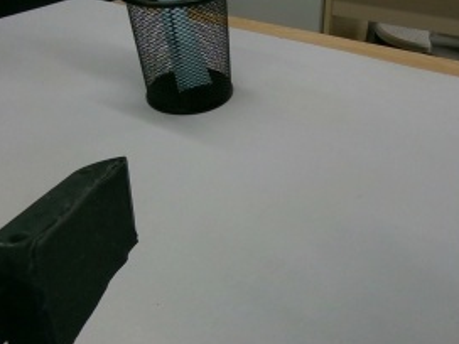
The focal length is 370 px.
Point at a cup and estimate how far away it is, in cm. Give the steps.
Pixel: (181, 27)
Edge pixels: (138, 45), (229, 43)
Size in the image = √((229 − 138)² + (45 − 43)²) = 91 px
Real size ≈ 7.5 cm
Distance = focal length × real size ÷ size in the image = 370 × 7.5 ÷ 91 = 30.5 cm
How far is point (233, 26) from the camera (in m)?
0.570
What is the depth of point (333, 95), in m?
0.351
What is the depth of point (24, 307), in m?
0.058
